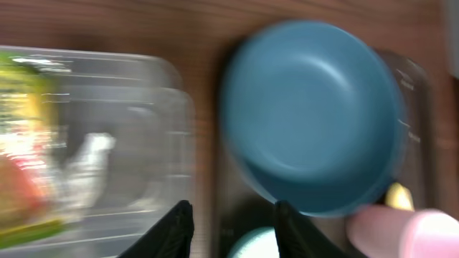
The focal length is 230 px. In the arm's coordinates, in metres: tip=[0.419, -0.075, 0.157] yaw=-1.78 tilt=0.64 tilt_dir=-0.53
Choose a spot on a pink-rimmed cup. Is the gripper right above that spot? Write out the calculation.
Pink-rimmed cup: pixel (401, 233)
Going straight down, the gripper lands at: (195, 181)
Offset right in the picture ~ 0.181 m
Offset up in the picture ~ -0.041 m
Picture right, in the arm's axes = (cos(yaw), sin(yaw)) = (cos(-1.78), sin(-1.78)) = (-0.208, -0.978)
Picture up, in the arm's axes = (-sin(yaw), cos(yaw)) = (0.978, -0.208)
Move = offset right * picture right + offset up * picture up = 0.181 * (-0.208, -0.978) + (-0.041) * (0.978, -0.208) = (-0.078, -0.168) m
New position = tip + move = (0.419, -0.075) + (-0.078, -0.168) = (0.341, -0.243) m
Length of the move = sqrt((-0.078)**2 + (-0.168)**2) = 0.185 m
Lined up (within 0.02 m)? 0.185 >= 0.02, so no
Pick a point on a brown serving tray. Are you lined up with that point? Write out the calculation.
Brown serving tray: pixel (240, 204)
Going straight down, the gripper lands at: (195, 181)
Offset right in the picture ~ 0.051 m
Offset up in the picture ~ -0.025 m
Picture right, in the arm's axes = (cos(yaw), sin(yaw)) = (cos(-1.78), sin(-1.78)) = (-0.208, -0.978)
Picture up, in the arm's axes = (-sin(yaw), cos(yaw)) = (0.978, -0.208)
Move = offset right * picture right + offset up * picture up = 0.051 * (-0.208, -0.978) + (-0.025) * (0.978, -0.208) = (-0.035, -0.045) m
New position = tip + move = (0.419, -0.075) + (-0.035, -0.045) = (0.384, -0.120) m
Length of the move = sqrt((-0.035)**2 + (-0.045)**2) = 0.057 m
Lined up (within 0.02 m)? 0.057 >= 0.02, so no
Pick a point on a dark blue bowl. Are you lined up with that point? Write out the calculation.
Dark blue bowl: pixel (315, 122)
Going straight down, the gripper lands at: (195, 181)
Offset right in the picture ~ 0.145 m
Offset up in the picture ~ 0.072 m
Picture right, in the arm's axes = (cos(yaw), sin(yaw)) = (cos(-1.78), sin(-1.78)) = (-0.208, -0.978)
Picture up, in the arm's axes = (-sin(yaw), cos(yaw)) = (0.978, -0.208)
Move = offset right * picture right + offset up * picture up = 0.145 * (-0.208, -0.978) + 0.072 * (0.978, -0.208) = (0.040, -0.157) m
New position = tip + move = (0.419, -0.075) + (0.040, -0.157) = (0.459, -0.232) m
Length of the move = sqrt(0.040**2 + (-0.157)**2) = 0.162 m
Lined up (within 0.02 m)? 0.162 >= 0.02, so no
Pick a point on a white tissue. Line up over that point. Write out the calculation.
White tissue: pixel (90, 164)
Going straight down, the gripper lands at: (195, 181)
Offset right in the picture ~ -0.095 m
Offset up in the picture ~ 0.018 m
Picture right, in the arm's axes = (cos(yaw), sin(yaw)) = (cos(-1.78), sin(-1.78)) = (-0.208, -0.978)
Picture up, in the arm's axes = (-sin(yaw), cos(yaw)) = (0.978, -0.208)
Move = offset right * picture right + offset up * picture up = -0.095 * (-0.208, -0.978) + 0.018 * (0.978, -0.208) = (0.037, 0.089) m
New position = tip + move = (0.419, -0.075) + (0.037, 0.089) = (0.456, 0.014) m
Length of the move = sqrt(0.037**2 + 0.089**2) = 0.096 m
Lined up to begin with (within 0.02 m)? 0.096 >= 0.02, so no
